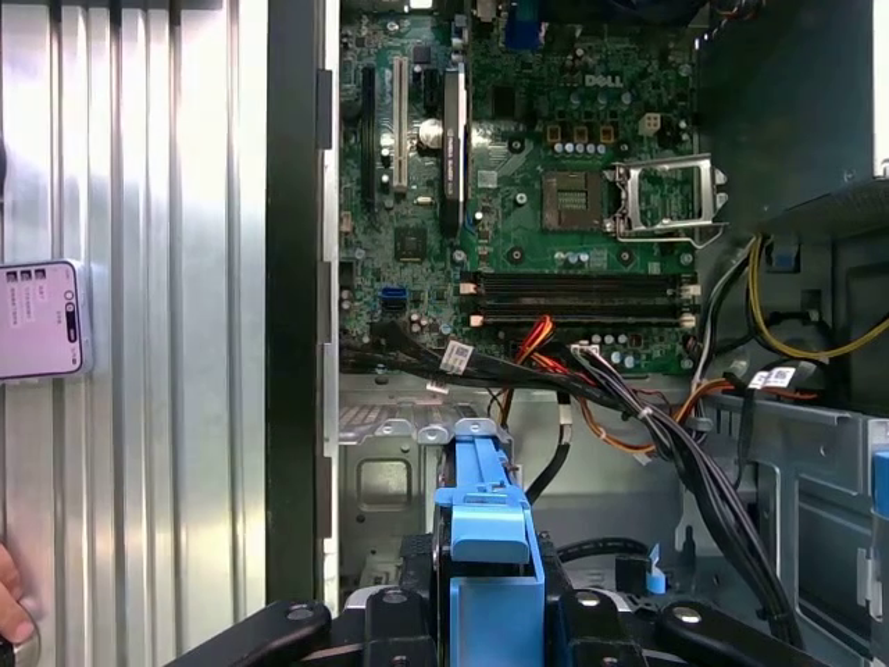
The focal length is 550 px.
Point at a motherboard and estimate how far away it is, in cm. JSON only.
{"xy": [556, 182], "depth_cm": 37.3}
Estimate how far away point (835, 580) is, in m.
0.252
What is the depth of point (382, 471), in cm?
37.9
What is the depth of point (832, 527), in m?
0.254
